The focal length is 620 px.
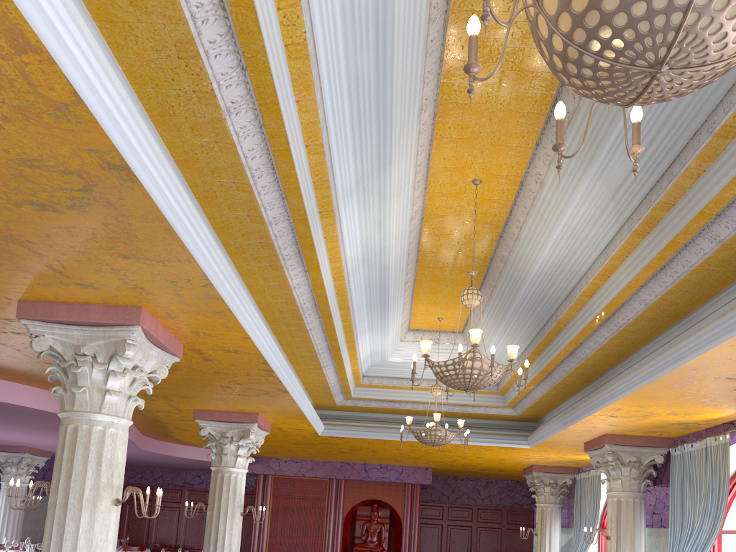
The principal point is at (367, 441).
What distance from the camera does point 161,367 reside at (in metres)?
5.87

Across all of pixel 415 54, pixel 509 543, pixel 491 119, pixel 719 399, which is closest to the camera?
pixel 415 54

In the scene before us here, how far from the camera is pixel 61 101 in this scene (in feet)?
8.43

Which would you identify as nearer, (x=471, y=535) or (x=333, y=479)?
(x=333, y=479)

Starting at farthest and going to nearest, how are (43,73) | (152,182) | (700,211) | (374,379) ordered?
(374,379)
(700,211)
(152,182)
(43,73)

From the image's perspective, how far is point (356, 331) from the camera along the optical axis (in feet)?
28.3

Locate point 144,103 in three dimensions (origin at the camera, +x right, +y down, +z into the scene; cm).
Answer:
(-123, -186, 339)

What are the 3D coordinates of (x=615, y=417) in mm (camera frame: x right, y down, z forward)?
(3351, -319, 8330)

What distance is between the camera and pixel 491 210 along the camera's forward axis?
6460mm

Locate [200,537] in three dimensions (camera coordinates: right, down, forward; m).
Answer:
(-5.05, 2.88, 18.53)

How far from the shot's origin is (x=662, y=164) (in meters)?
4.46

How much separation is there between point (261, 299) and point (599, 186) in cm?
329

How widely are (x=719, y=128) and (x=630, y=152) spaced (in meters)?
2.14

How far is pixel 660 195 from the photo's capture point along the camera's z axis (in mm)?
4531

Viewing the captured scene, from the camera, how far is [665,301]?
18.6ft

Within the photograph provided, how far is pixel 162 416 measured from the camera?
10.7 metres

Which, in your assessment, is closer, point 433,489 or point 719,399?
point 719,399

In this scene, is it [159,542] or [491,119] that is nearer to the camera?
[491,119]

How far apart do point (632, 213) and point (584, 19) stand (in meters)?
3.83

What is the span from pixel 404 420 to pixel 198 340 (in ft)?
22.0

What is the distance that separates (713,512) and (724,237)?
477 centimetres

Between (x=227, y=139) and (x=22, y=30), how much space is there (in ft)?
5.12

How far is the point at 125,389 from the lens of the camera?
5431 millimetres
